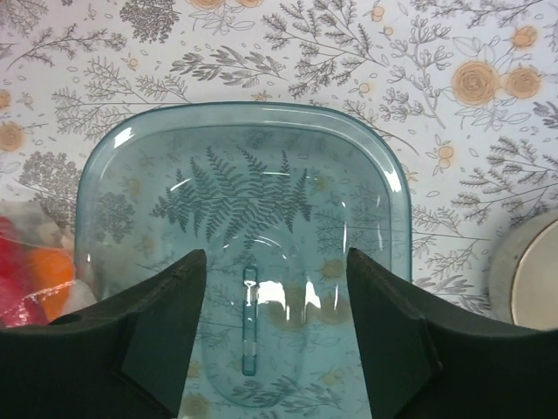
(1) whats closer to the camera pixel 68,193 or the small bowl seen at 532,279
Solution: The small bowl seen at 532,279 is nearer.
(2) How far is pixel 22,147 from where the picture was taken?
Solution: Pixel 22,147 sits about 346 mm away.
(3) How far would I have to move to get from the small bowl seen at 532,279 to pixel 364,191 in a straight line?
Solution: 165 mm
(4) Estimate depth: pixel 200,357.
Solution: Estimated at 337 mm.
